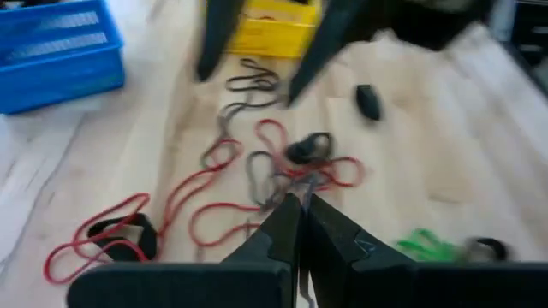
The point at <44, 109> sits 30.0 cm from the camera.
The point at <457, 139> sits 32.6 cm from the camera.
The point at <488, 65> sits 42.7 cm from the camera.
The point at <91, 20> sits 34.5 cm from the camera.
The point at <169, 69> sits 35.7 cm from the camera.
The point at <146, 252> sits 21.0 cm from the camera.
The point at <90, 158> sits 26.8 cm from the camera.
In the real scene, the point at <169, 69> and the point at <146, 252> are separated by 24.0 cm, point to point.
